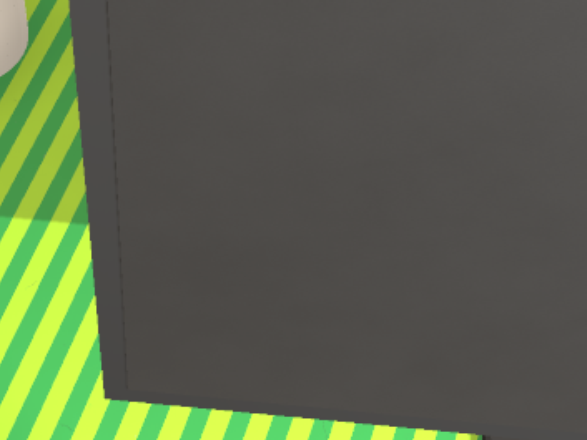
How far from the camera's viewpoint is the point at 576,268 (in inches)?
14.20

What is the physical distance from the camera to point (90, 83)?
0.999 ft

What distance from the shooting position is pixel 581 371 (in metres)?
0.412

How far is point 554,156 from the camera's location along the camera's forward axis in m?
0.319

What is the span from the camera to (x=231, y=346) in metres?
0.411

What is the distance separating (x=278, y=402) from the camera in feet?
1.459

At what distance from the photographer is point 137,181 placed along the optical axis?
0.337 m
